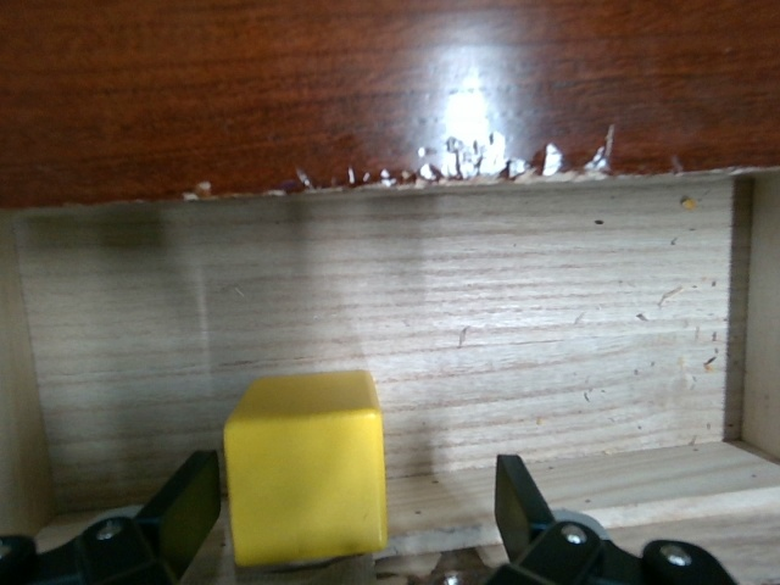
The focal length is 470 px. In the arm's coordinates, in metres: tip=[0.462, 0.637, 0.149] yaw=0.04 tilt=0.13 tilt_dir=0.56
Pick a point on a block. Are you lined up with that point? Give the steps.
Block: pixel (305, 447)
Spot straight below the gripper: (362, 466)
Offset right in the image ≈ -0.019 m
Offset up in the image ≈ 0.013 m
Image right, in the arm's axes = (cos(yaw), sin(yaw)) = (cos(0.04), sin(0.04)) = (0.999, 0.040)
Image up, in the arm's axes = (-sin(yaw), cos(yaw)) = (-0.040, 0.999)
Move = offset right * image right + offset up * image up = -0.019 * (0.999, 0.040) + 0.013 * (-0.040, 0.999) = (-0.020, 0.012) m
Goal = tip + move = (0.462, 0.637) + (-0.020, 0.012) = (0.442, 0.649) m
Length of the move = sqrt((-0.020)^2 + 0.012^2) = 0.023 m
Lined up (within 0.02 m)? 0.023 >= 0.02, so no
